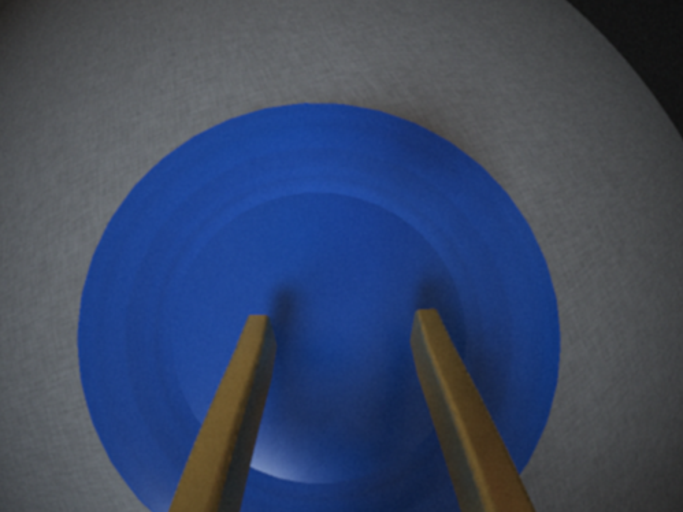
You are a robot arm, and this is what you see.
Query: What is the true 3D distance from the plate located at (336, 301) to the spot at (430, 171)?
Result: Around 9.2 cm.
Query: Guess how far the plate located at (336, 301) is from the lens.
Result: Around 16.1 cm.
Query: Check if the spot at (430, 171) is closer to camera than the spot at (549, 119). Answer yes or no.
Result: Yes.
Query: Distance, the spot at (549, 119) to the spot at (442, 117)?
Result: Around 11.0 cm.
Query: I'd like the distance from the camera to the spot at (520, 237).
Result: Around 16.6 cm.
Query: How far back from the lens is the spot at (107, 266)?
Result: Around 14.5 cm.
Query: How far is the spot at (437, 196) located from the spot at (85, 389)?
Result: Around 22.4 cm.
Query: From the camera, how far is the spot at (85, 389)?
Result: Around 12.3 cm.
